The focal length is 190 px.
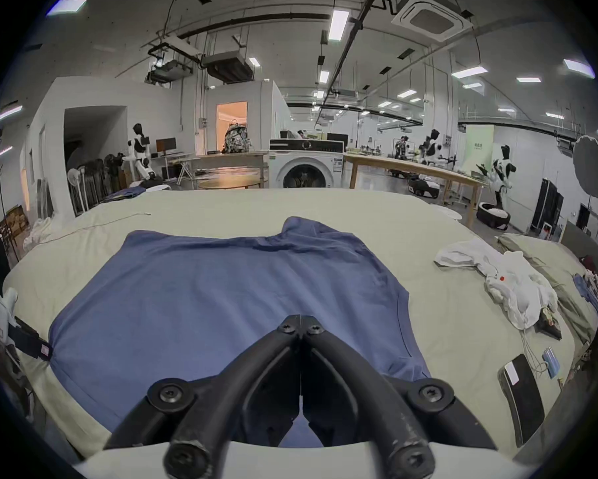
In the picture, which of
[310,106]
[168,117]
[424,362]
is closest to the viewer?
[424,362]

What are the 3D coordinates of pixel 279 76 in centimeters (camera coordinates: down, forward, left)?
(-719.1, 623.5, 87.2)

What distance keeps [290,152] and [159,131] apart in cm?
547.9

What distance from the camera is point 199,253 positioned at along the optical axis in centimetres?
40.0

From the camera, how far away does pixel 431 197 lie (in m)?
3.488

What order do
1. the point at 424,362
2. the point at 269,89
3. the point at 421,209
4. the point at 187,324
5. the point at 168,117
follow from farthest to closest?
1. the point at 269,89
2. the point at 168,117
3. the point at 421,209
4. the point at 187,324
5. the point at 424,362

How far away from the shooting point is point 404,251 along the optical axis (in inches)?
16.87

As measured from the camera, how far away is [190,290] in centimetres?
29.8

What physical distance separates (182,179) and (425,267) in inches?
209.05

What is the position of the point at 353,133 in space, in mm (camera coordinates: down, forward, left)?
(-4507, 6962, -2304)

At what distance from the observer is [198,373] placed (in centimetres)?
17.4

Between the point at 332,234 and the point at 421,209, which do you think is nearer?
the point at 332,234

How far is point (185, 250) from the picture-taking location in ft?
1.322

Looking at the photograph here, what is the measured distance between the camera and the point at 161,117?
384.1 cm

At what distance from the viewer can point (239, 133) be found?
1.492 m

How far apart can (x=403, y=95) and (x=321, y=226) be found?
837.0cm

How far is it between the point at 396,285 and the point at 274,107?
7.037 metres

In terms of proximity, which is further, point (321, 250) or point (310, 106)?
point (310, 106)

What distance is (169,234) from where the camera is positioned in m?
0.457

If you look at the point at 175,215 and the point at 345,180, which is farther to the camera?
the point at 345,180

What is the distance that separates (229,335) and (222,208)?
21.33 inches

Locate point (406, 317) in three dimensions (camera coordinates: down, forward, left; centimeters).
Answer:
(12.3, 24.8, -16.7)

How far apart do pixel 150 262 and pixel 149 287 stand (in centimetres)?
9.3
